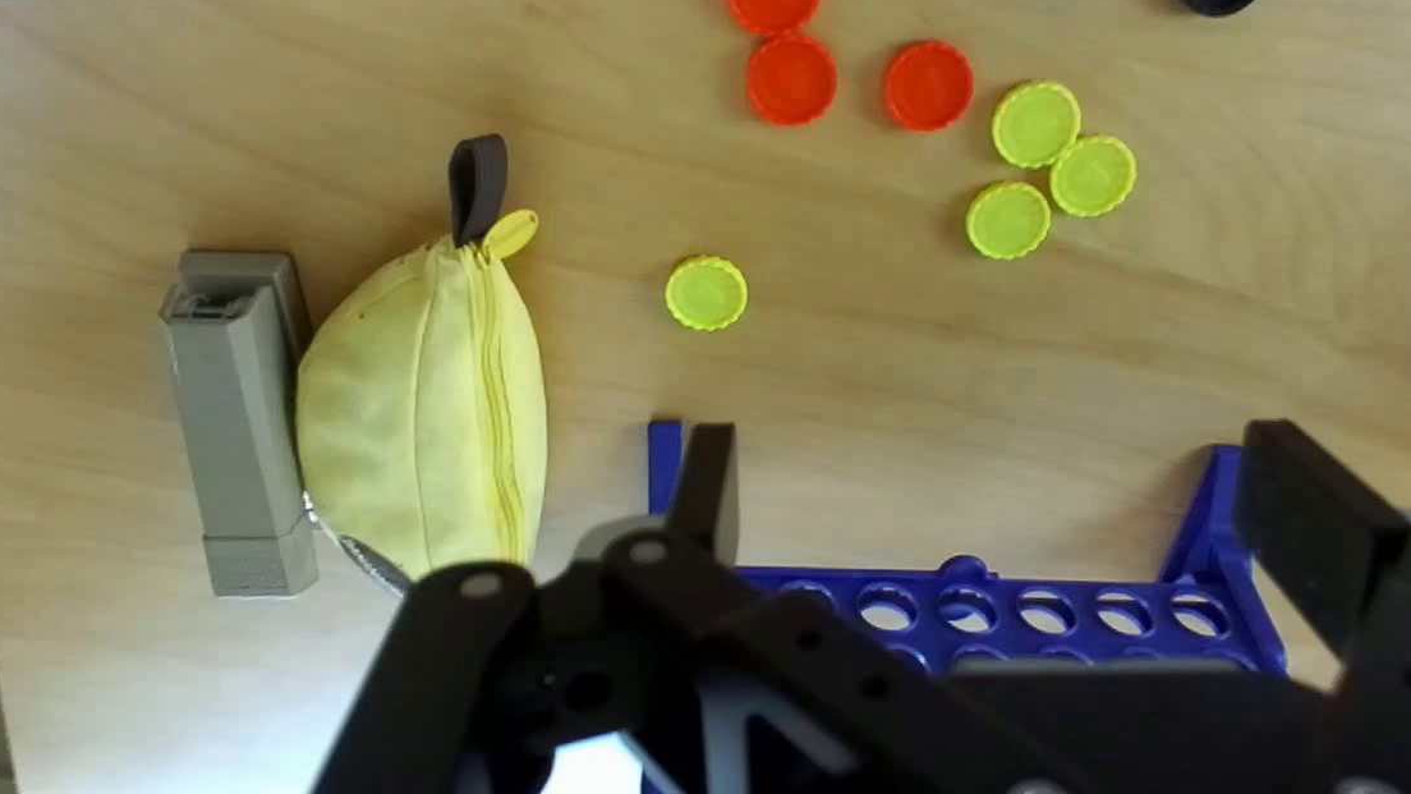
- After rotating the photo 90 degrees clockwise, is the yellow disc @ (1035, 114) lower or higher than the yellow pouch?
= lower
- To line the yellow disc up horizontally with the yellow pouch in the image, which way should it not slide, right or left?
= right
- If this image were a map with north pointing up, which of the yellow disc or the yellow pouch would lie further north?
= the yellow disc
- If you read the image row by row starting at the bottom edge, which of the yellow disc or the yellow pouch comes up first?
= the yellow pouch
